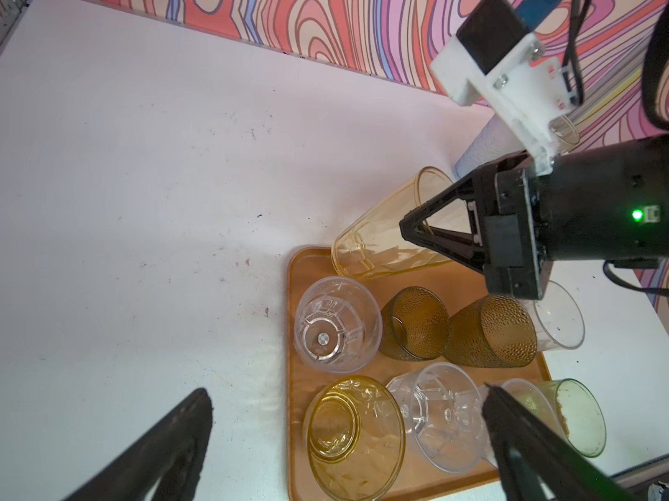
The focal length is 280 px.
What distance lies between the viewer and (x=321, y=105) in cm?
51.1

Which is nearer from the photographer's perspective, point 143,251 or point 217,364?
point 217,364

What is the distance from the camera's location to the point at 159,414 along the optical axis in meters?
0.276

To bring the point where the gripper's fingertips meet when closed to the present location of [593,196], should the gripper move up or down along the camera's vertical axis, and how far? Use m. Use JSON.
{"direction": "up", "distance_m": 0.074}

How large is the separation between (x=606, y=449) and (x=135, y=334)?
2.081 feet

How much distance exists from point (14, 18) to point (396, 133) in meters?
0.614

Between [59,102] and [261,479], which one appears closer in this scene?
[261,479]

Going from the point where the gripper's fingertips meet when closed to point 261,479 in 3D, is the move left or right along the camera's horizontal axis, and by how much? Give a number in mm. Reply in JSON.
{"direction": "left", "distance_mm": 73}

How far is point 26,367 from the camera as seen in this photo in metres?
0.265

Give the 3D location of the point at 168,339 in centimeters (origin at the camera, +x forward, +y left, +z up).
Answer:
(30.2, 17.1, -8.6)

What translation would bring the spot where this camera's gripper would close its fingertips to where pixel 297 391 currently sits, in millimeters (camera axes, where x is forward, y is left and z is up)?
(216, 43, -94)

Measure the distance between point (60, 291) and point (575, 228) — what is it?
427 millimetres

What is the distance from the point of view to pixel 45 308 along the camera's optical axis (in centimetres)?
28.5

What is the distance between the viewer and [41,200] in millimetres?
322

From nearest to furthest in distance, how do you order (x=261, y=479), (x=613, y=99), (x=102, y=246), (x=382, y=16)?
(x=261, y=479), (x=102, y=246), (x=382, y=16), (x=613, y=99)

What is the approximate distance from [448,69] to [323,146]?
0.326 meters

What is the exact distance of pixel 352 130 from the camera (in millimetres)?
509

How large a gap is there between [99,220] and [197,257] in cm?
11.0

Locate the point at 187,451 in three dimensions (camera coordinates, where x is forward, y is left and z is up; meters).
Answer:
(0.087, 0.043, -0.056)

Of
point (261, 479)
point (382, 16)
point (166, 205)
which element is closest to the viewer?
point (261, 479)

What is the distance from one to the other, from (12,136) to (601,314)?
36.01 inches

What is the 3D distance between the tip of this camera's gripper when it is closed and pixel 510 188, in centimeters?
12.1

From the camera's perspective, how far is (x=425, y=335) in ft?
1.107

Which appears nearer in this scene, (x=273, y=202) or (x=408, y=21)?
(x=273, y=202)

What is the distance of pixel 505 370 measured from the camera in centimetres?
39.7

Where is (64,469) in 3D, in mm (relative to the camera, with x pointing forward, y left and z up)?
(246, 221, -168)

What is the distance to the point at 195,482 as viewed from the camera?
0.299 ft
